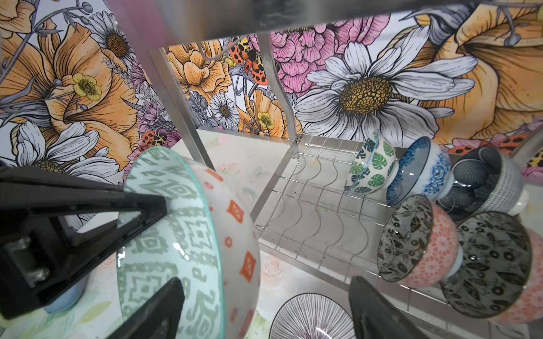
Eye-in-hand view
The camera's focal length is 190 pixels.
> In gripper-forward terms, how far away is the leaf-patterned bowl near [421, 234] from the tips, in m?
Looks like 0.152 m.
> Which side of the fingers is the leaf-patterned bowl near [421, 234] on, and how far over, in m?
0.232 m right, more or less.
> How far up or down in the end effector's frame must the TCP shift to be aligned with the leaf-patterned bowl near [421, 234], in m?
It's 0.107 m down.
